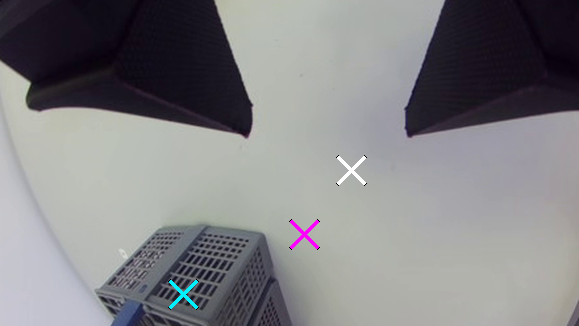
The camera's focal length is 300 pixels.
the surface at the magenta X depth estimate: 271 mm
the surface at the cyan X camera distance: 211 mm
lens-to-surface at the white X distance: 232 mm
